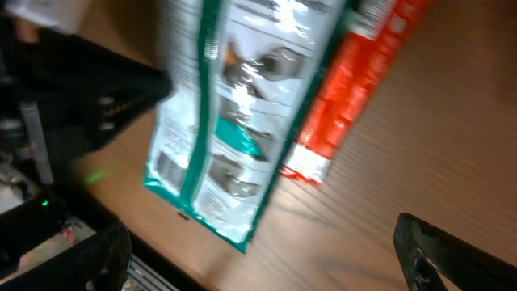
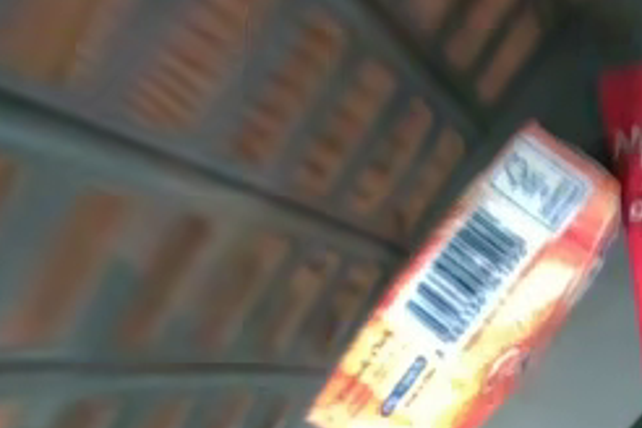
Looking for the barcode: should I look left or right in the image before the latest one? Left
